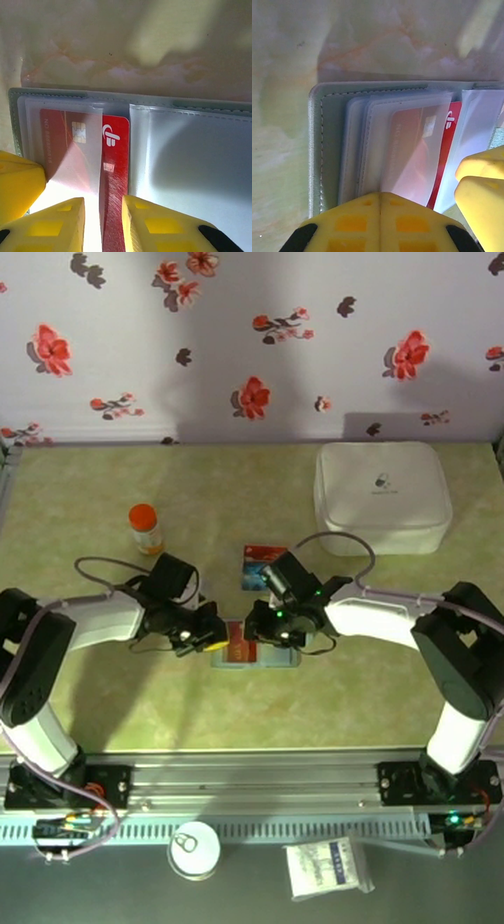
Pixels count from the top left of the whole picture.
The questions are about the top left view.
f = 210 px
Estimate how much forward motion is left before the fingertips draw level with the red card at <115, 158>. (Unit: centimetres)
Something like 1.3 centimetres.
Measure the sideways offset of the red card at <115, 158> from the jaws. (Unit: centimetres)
Around 0.6 centimetres to the right.
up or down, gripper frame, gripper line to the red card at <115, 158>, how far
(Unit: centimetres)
1.7 centimetres up in the wrist view.
